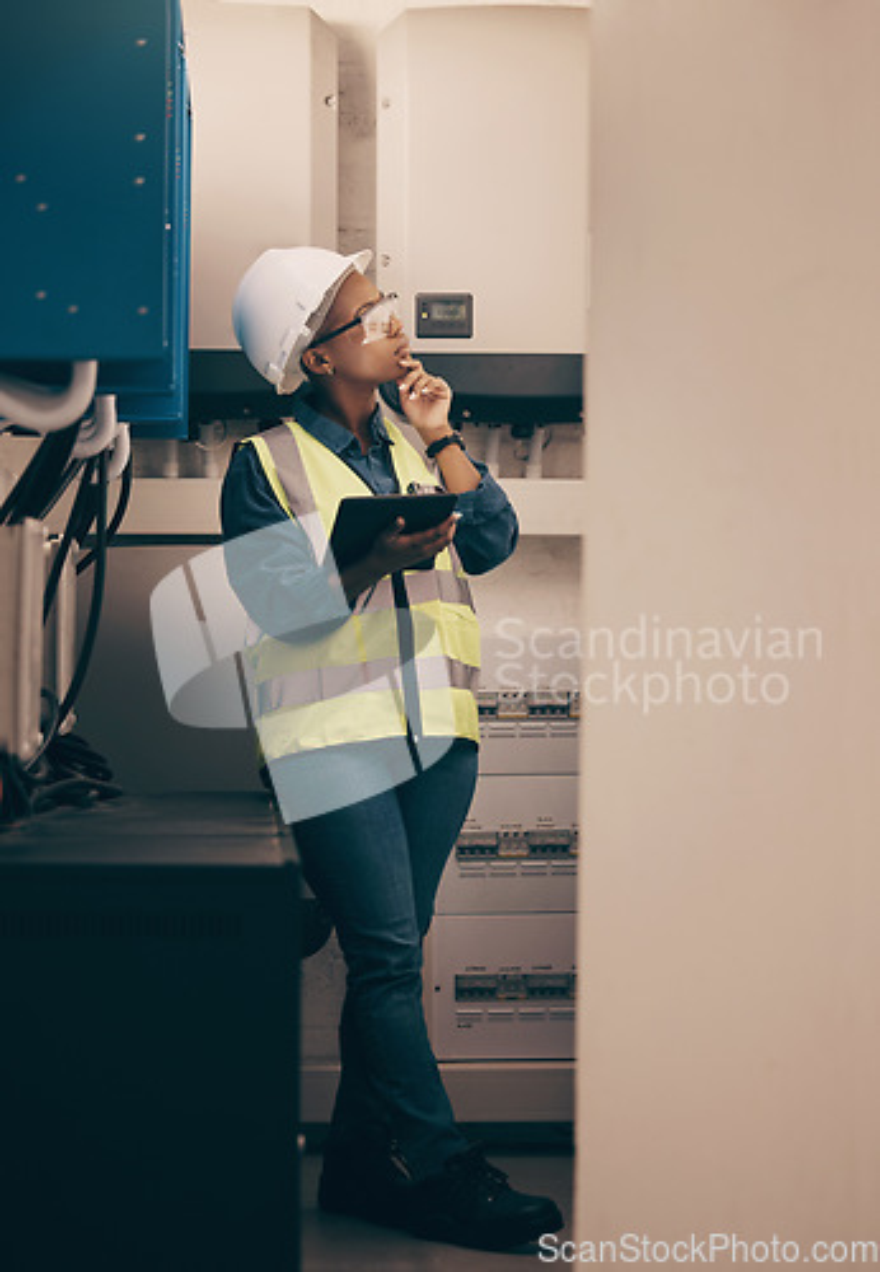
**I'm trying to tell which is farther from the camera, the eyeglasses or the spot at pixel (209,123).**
spot at pixel (209,123)

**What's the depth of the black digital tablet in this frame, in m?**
3.19

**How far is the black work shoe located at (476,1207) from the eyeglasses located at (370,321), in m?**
1.49

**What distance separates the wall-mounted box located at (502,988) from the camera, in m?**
3.98

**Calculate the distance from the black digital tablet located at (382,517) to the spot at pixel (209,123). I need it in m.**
1.25

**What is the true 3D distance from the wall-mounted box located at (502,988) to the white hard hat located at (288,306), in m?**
1.40

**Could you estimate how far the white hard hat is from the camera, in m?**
3.47

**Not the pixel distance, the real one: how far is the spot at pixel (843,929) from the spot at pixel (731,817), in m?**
0.19

